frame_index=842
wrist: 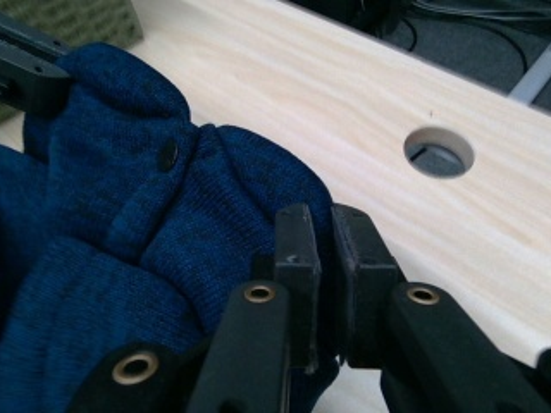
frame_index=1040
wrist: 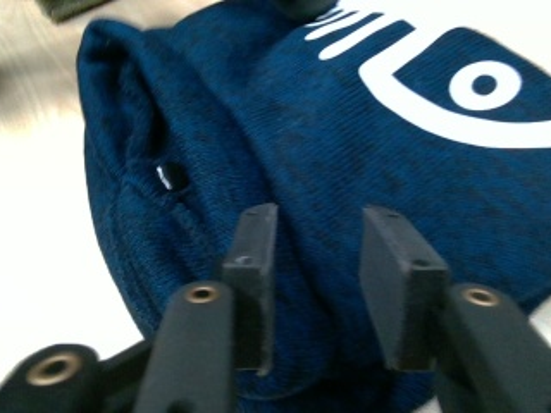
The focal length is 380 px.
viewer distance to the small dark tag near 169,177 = 14.2 cm
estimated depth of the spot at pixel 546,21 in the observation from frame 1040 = 21.7 cm
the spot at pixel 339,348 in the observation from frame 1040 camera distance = 9.8 cm
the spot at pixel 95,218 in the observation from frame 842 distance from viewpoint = 12.6 cm
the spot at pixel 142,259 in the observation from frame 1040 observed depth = 11.9 cm
